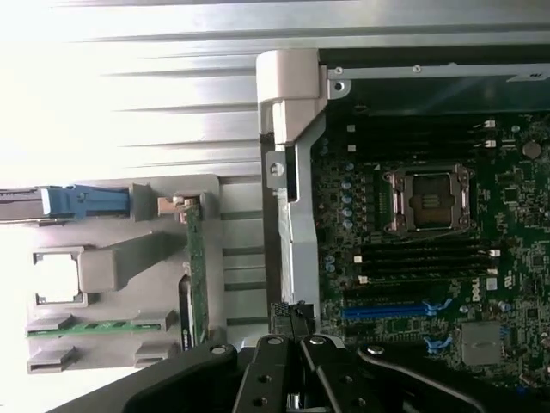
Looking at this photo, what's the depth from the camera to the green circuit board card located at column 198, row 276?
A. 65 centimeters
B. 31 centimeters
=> B
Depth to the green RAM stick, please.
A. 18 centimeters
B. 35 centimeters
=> B
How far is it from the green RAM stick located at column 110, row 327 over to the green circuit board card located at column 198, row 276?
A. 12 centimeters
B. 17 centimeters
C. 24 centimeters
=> A
